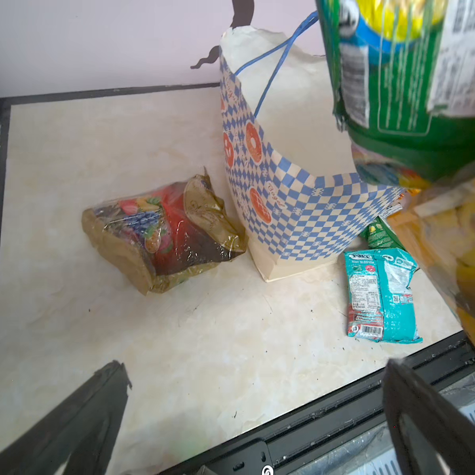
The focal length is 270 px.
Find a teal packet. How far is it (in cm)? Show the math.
Location: (380, 271)
Endpoints: (349, 298), (412, 295)
Span in the image = √((412 − 349)² + (298 − 295)²) = 63 px
Actual span ≈ 11.9 cm
Distance = focal length × actual span / span in the image = 270 × 11.9 / 63 = 51.0 cm
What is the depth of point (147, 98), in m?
0.653
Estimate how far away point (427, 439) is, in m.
0.073
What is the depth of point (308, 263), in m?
0.429
